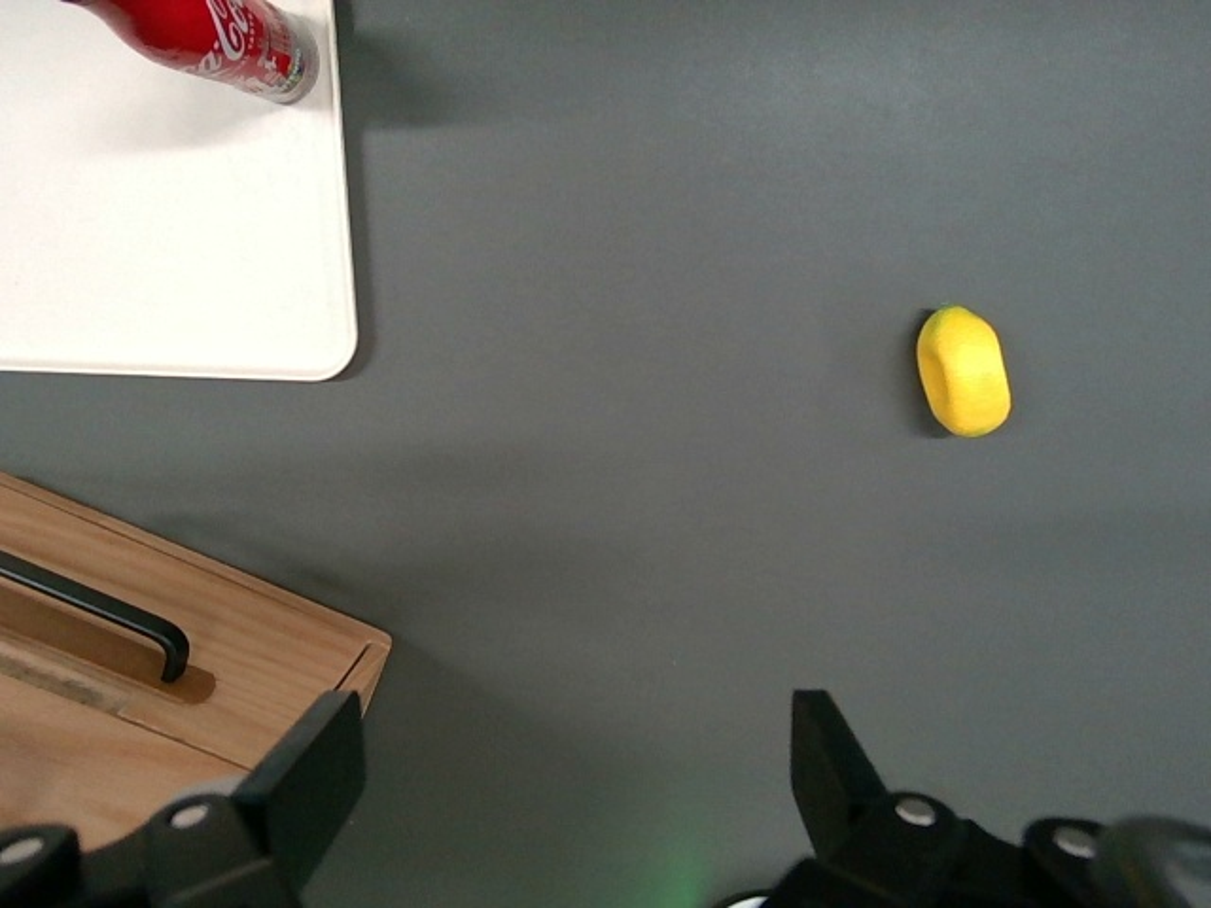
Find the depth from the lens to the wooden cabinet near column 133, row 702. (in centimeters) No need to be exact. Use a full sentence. The distance from the camera to the wooden cabinet near column 133, row 702 is 41 cm.
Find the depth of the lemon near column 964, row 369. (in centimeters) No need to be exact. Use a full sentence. The distance from the camera to the lemon near column 964, row 369 is 44 cm.
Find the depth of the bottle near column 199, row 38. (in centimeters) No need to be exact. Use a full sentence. The distance from the camera to the bottle near column 199, row 38 is 35 cm.
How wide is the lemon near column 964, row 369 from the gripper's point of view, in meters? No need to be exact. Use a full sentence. The real-world width of the lemon near column 964, row 369 is close to 0.05 m.
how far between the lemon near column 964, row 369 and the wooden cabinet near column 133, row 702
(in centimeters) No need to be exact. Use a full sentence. From the lemon near column 964, row 369 to the wooden cabinet near column 133, row 702 it is 52 cm.
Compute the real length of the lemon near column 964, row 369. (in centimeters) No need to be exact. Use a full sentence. Physically, the lemon near column 964, row 369 is about 8 cm in length.
